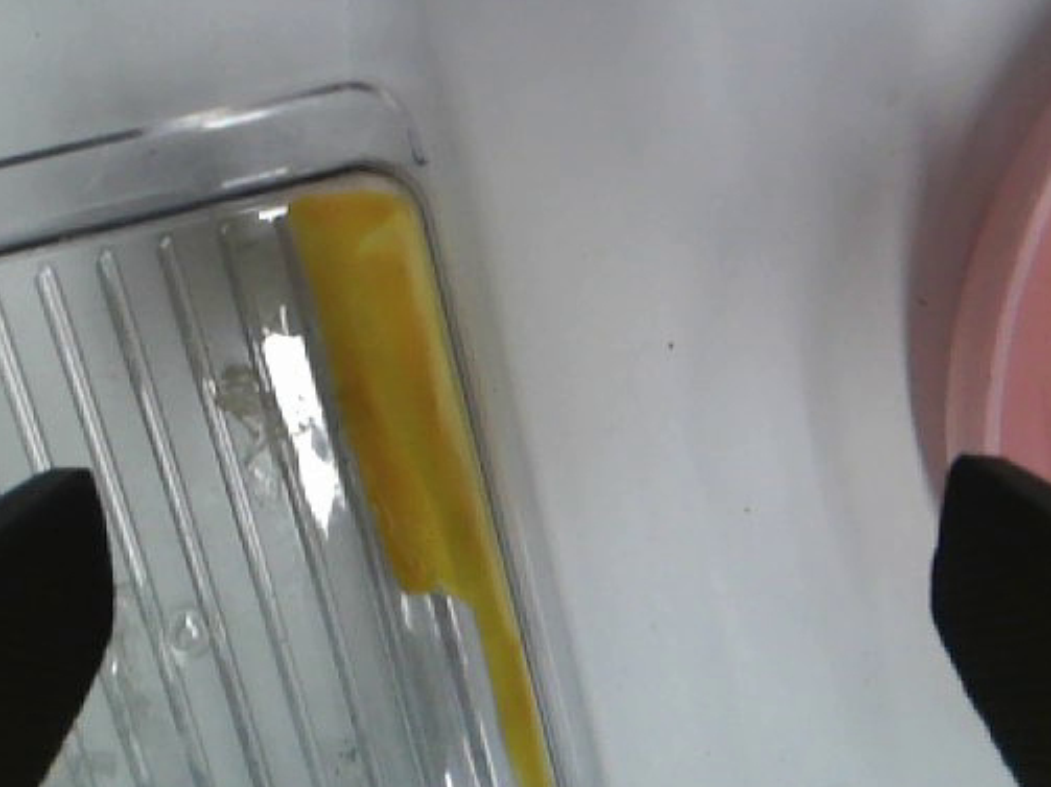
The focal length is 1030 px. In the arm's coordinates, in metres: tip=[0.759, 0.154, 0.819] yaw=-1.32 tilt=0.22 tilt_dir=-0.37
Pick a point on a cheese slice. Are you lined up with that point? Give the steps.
Cheese slice: pixel (412, 439)
Spot straight below the gripper: (458, 342)
Gap right in the picture ≈ -0.011 m
Gap up in the picture ≈ -0.017 m
Picture right, in the arm's axes = (cos(yaw), sin(yaw)) = (cos(-1.32), sin(-1.32)) = (0.248, -0.969)
Picture up, in the arm's axes = (-sin(yaw), cos(yaw)) = (0.969, 0.248)
Move = gap right × picture right + gap up × picture up = -0.011 × (0.248, -0.969) + (-0.017) × (0.969, 0.248) = (-0.019, 0.006) m
Target = tip + move = (0.759, 0.154) + (-0.019, 0.006) = (0.740, 0.160) m
Distance to move = √((-0.019)² + 0.006²) = 0.01992 m
Lined up (within 0.02 m)? 0.01992 < 0.02, so yes
